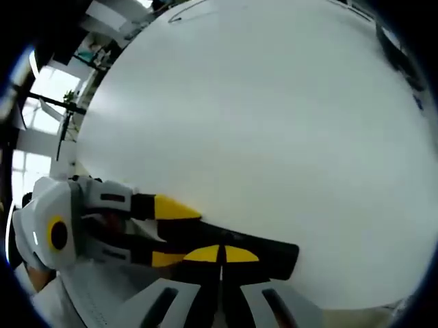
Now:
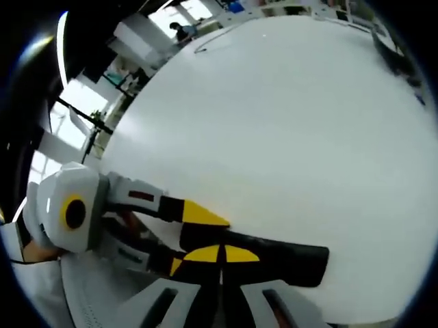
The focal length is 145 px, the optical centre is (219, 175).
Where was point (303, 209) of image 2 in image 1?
[277, 206]
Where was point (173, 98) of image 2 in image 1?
[143, 73]
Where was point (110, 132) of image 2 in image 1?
[83, 112]
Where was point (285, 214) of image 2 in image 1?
[258, 210]
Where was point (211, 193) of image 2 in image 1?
[183, 184]
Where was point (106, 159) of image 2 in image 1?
[80, 145]
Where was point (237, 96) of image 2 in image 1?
[210, 73]
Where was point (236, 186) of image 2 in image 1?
[208, 178]
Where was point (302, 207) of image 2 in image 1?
[276, 203]
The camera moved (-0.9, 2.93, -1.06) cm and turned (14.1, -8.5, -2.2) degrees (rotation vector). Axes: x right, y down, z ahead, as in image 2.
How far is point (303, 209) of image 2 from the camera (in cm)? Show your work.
Match in image 1: (277, 206)
Lens distortion: too large to triangulate
Estimated depth: about 12.1 cm
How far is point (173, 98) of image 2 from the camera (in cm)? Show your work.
Match in image 1: (143, 73)
Lens distortion: too large to triangulate
Estimated depth: about 35.5 cm
